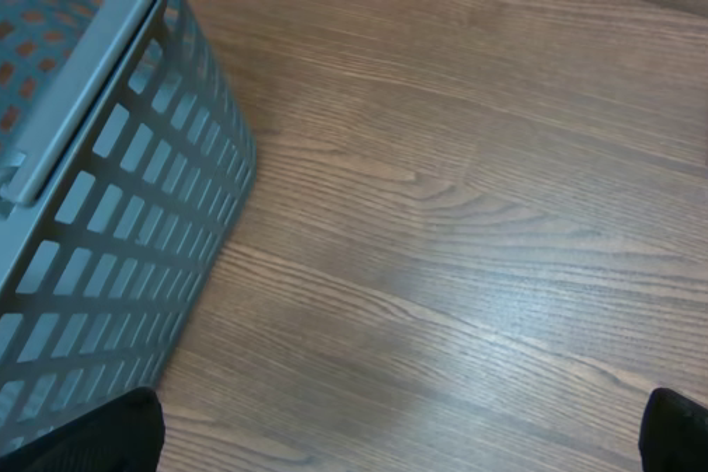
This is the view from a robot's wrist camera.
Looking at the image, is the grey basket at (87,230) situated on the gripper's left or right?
left
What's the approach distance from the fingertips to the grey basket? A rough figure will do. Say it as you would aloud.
fourteen centimetres
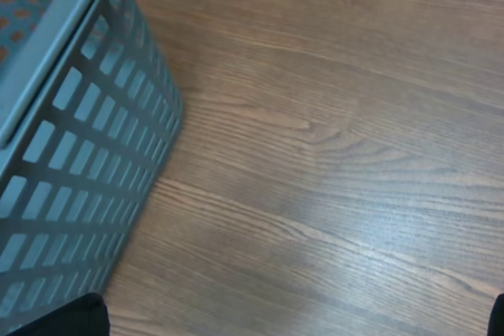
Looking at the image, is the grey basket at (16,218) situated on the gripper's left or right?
left
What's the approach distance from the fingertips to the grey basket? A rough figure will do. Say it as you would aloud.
twelve centimetres
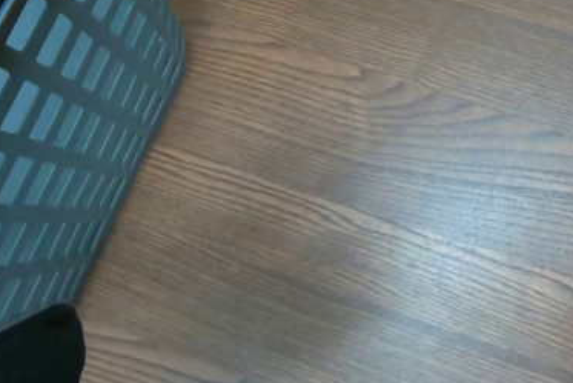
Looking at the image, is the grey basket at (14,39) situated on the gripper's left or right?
left
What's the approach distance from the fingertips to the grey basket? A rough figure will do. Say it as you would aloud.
fifteen centimetres
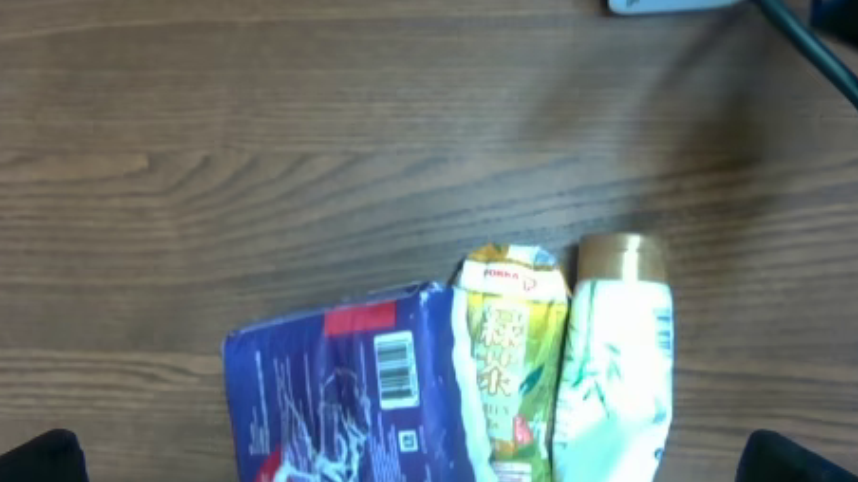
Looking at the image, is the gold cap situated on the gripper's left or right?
right
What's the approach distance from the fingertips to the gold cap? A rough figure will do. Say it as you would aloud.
twenty-two centimetres
